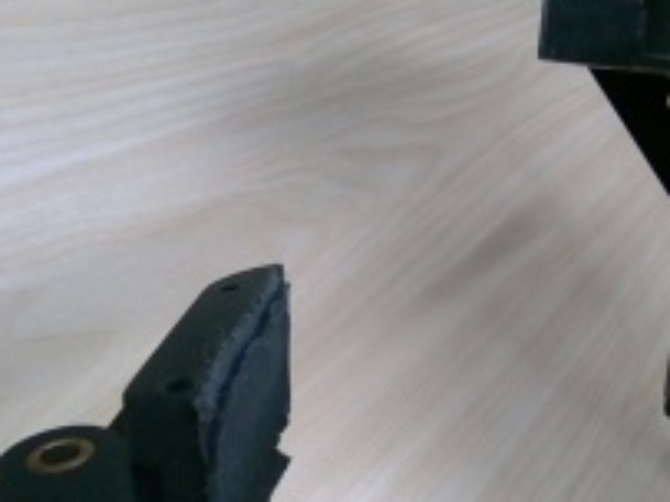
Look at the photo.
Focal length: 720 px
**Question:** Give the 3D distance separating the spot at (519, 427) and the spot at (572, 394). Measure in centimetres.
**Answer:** 4.9 centimetres

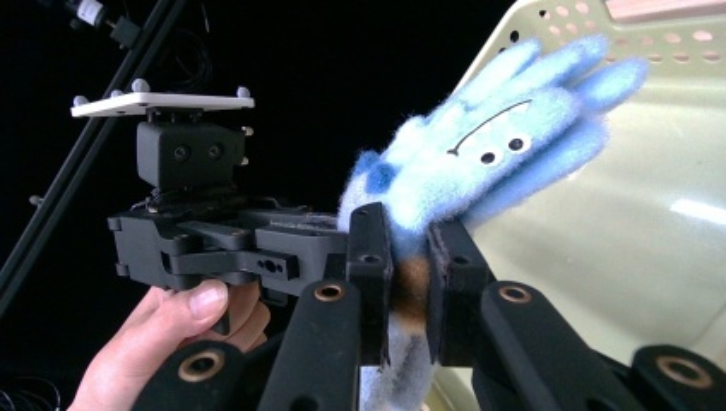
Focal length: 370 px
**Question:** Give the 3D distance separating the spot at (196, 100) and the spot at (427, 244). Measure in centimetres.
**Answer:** 14.9 centimetres

